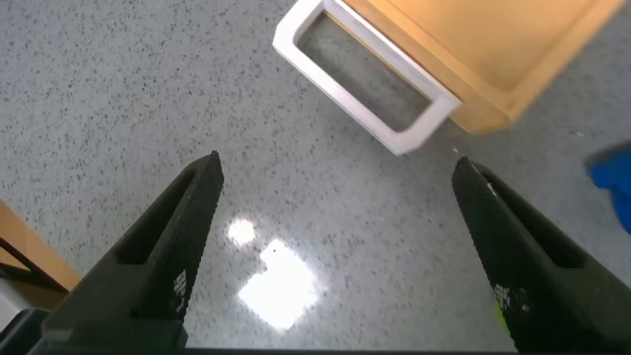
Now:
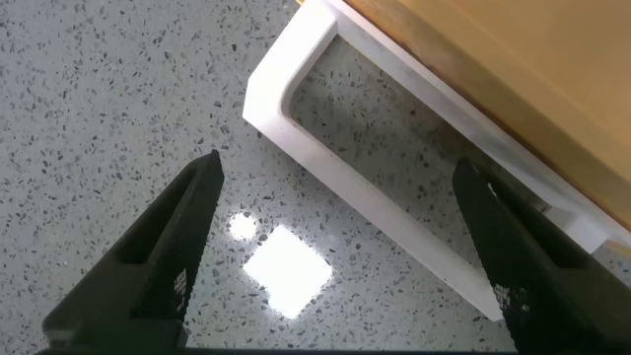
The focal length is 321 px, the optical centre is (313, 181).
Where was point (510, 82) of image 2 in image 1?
[388, 15]
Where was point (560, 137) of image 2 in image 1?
[410, 39]
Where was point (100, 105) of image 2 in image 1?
[184, 50]
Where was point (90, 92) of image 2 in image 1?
[179, 43]
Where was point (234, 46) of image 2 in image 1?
[267, 19]
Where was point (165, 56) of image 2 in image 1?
[226, 24]
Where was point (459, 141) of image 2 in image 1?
[392, 74]
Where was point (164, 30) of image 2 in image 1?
[227, 9]
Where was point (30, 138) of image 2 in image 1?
[138, 70]
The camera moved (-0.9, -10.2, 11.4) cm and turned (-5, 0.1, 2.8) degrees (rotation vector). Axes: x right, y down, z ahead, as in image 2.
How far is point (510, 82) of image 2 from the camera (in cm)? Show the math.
In image 1: (388, 15)
Lens distortion: small
With the camera's turn undone = (388, 15) rotated by (5, -0.1, -2.8) degrees = (382, -26)
Parallax in x = 382 − 510 = -128 px
Pixels from centre = 382 − 313 = 69 px
Depth = (focal length × move right − pixels from centre × move ahead) / parallax = (321 × (-0.9) − 69 × 11.4) / (-128) = (-288.9 − 786.6) / (-128) = -1075.5 / (-128) = 8.4 cm
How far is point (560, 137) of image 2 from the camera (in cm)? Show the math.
In image 1: (410, 39)
Lens distortion: small
With the camera's turn undone = (410, 39) rotated by (5, -0.1, -2.8) degrees = (406, -1)
Parallax in x = 406 − 560 = -154 px
Pixels from centre = 406 − 313 = 93 px
Depth = (focal length × move right − pixels from centre × move ahead) / parallax = (321 × (-0.9) − 93 × 11.4) / (-154) = (-288.9 − 1060.2) / (-154) = -1349.1 / (-154) = 8.8 cm
